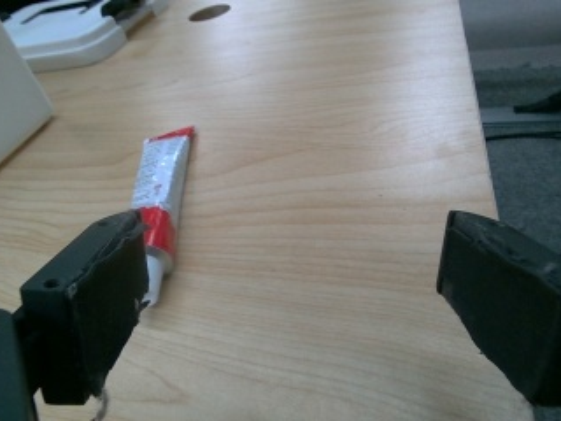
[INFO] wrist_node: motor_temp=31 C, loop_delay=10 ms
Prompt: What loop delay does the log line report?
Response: The log line reports a loop delay of 10 ms.

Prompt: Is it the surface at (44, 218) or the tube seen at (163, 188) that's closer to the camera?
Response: The tube seen at (163, 188)

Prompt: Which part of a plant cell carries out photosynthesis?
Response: The chloroplast

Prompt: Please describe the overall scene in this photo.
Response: A gripper with two dark jaws is open above a light wood-grain tabletop. A white and red squeeze tube lies on the left side of the table, with part of a white object behind it and a round hole in the tabletop near the top. To the right, past the table's edge, there is a grey floor with a dark cable.

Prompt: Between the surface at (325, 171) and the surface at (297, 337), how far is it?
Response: 9.0 centimetres

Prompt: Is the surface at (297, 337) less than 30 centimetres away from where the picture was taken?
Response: Yep

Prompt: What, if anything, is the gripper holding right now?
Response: Nothing, it looks empty.

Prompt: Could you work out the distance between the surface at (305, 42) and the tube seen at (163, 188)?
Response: 19.9 centimetres

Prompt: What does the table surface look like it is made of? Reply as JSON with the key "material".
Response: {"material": "wood or wood-look laminate"}

